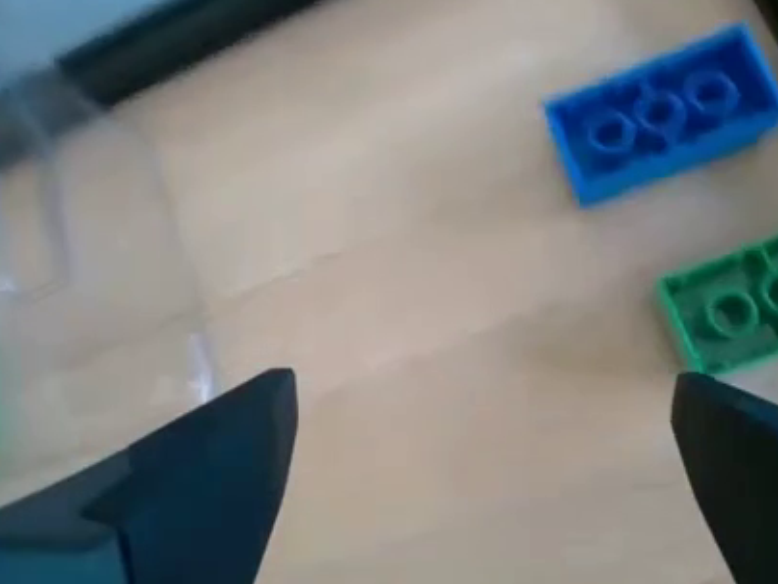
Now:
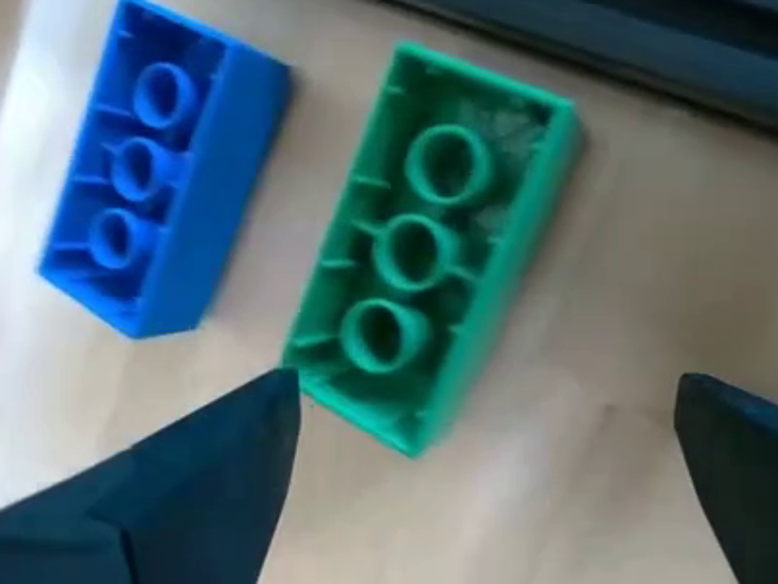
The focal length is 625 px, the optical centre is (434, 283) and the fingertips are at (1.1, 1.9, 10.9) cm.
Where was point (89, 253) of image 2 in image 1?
[582, 125]
